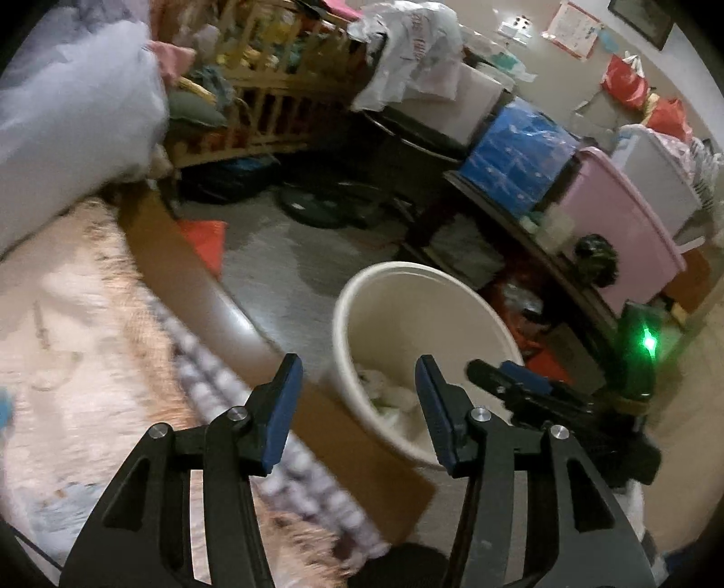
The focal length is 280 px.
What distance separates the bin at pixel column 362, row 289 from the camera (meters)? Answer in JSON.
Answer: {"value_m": 0.320}
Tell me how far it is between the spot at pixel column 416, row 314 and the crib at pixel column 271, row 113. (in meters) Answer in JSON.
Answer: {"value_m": 0.920}
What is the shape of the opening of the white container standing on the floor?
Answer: The opening of the container is round.
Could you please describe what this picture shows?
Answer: The picture shows a cluttered room seen past dark gripper fingers, with a bed on the left, a white container on the floor, a wooden crib filled with items at the back, and a table laden with tubs and bags on the right.
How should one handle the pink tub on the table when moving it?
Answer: It should be gripped firmly on both sides and kept level, after anything resting on it has been cleared away.
